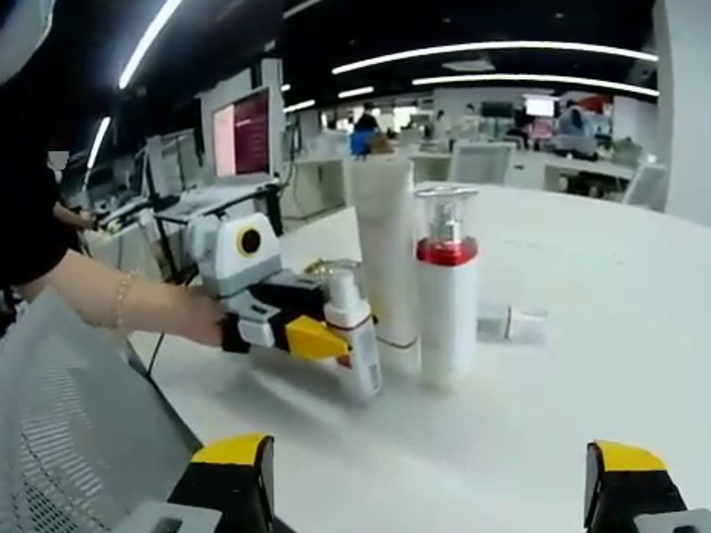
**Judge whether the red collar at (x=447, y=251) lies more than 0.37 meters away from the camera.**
No.

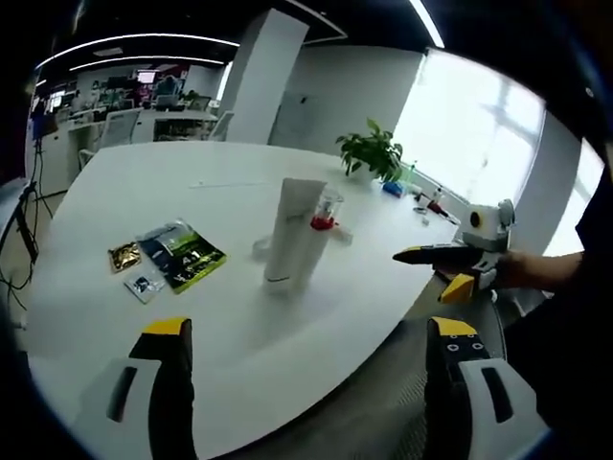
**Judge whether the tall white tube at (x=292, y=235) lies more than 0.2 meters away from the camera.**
Yes.

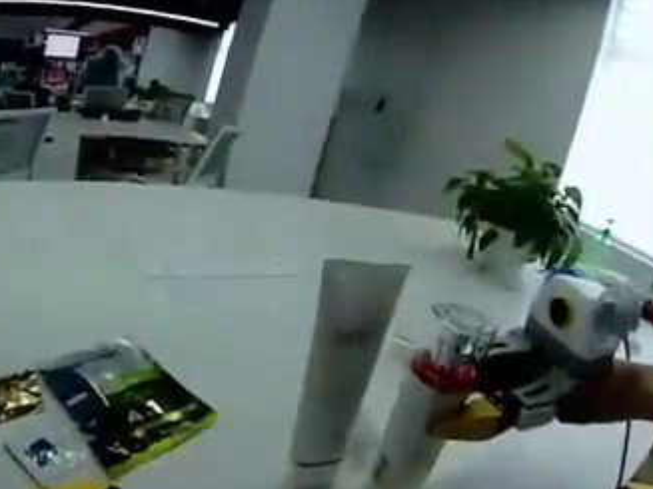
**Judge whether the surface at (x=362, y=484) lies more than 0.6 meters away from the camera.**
No.

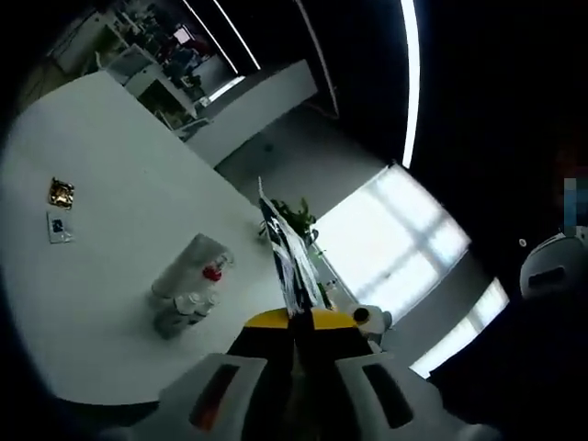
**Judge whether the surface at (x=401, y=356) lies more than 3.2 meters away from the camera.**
No.

